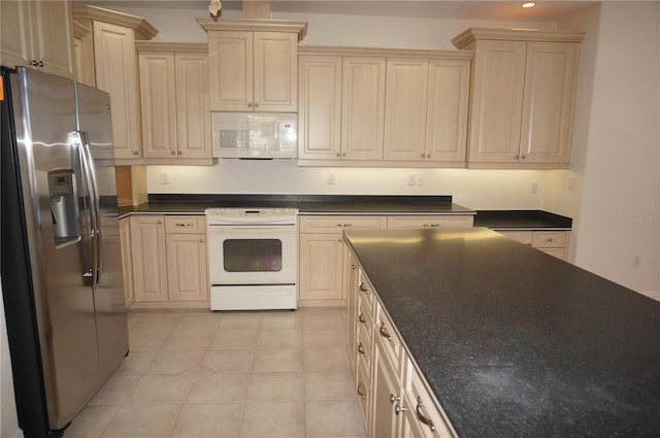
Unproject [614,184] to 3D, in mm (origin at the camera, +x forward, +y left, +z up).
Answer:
(3498, -2546, 305)

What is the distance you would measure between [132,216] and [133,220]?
0.03 m

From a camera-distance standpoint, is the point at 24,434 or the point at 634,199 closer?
the point at 24,434

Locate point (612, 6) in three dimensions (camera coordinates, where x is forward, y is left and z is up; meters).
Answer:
(3.28, -2.37, 1.79)

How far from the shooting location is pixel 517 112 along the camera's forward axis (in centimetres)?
357

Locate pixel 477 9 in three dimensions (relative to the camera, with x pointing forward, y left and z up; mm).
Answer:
(3559, -1349, 1909)

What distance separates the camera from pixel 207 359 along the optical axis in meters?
2.73

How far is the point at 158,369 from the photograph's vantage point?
2.59 m

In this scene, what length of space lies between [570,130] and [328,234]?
2.44 metres

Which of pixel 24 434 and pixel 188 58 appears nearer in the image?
pixel 24 434

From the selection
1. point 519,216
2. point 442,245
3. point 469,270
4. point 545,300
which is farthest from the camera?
point 519,216

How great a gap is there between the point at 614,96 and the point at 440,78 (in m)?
1.48

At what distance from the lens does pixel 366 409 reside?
5.99ft

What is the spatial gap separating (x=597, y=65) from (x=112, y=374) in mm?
4420

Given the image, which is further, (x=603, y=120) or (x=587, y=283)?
(x=603, y=120)

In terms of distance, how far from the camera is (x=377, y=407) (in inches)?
62.3

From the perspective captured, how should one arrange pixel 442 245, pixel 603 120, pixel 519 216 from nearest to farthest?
pixel 442 245 < pixel 603 120 < pixel 519 216

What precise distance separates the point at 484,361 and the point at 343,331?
7.46 feet

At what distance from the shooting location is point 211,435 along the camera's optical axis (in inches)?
78.7

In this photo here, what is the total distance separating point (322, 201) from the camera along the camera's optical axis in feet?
13.1

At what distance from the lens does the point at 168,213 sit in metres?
3.35

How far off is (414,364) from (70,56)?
2475 mm

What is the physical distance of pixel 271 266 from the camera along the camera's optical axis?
3.46m
